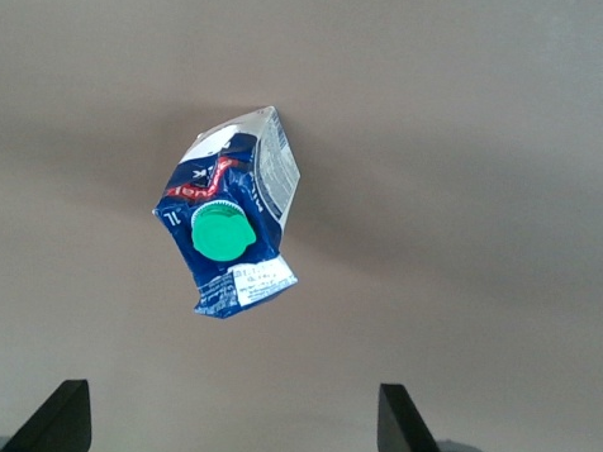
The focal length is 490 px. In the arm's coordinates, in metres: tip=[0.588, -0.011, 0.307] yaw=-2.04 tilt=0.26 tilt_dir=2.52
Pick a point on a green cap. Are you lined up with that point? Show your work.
Green cap: pixel (222, 228)
Going straight down, the gripper lands at: (258, 249)
Error right in the image ≈ -0.018 m
Error up in the image ≈ 0.014 m
Image right, in the arm's axes = (cos(yaw), sin(yaw)) = (cos(-2.04), sin(-2.04)) = (-0.452, -0.892)
Image up, in the arm's axes = (-sin(yaw), cos(yaw)) = (0.892, -0.452)
Move = error right * image right + error up * image up = -0.018 * (-0.452, -0.892) + 0.014 * (0.892, -0.452) = (0.021, 0.010) m
Goal = tip + move = (0.588, -0.011) + (0.021, 0.010) = (0.609, -0.001) m
Distance to move = sqrt(0.021^2 + 0.010^2) = 0.023 m
Lined up (within 0.02 m)? 0.023 >= 0.02, so no
